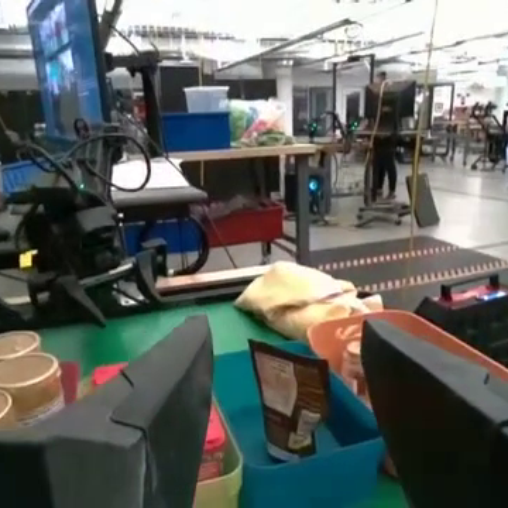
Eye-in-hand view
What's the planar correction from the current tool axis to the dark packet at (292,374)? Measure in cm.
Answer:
Right: 3.1 cm, then down: 19.1 cm.
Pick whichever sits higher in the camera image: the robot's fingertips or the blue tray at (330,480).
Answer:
The robot's fingertips.
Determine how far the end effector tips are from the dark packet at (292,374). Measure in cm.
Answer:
32.2 cm.
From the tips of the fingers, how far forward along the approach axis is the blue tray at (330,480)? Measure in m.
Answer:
0.185 m.
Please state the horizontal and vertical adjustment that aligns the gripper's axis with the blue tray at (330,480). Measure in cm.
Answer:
Right: 5.7 cm, then down: 24.2 cm.
